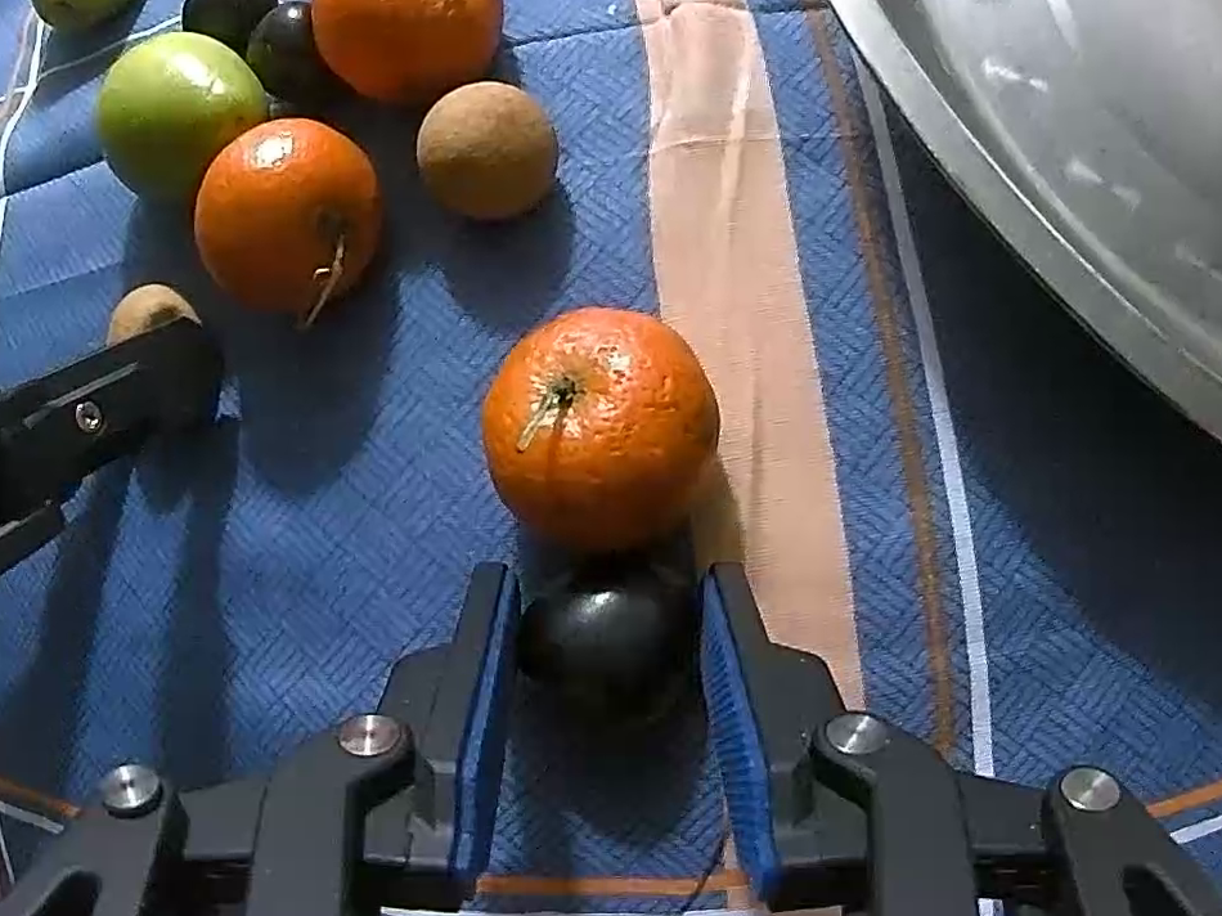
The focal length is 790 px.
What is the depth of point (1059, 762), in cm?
10.9
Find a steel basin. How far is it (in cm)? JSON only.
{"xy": [1171, 8], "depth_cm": 13.3}
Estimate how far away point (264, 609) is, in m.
0.14
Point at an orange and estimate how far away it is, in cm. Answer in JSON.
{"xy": [600, 414], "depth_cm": 10.9}
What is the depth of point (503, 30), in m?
0.16
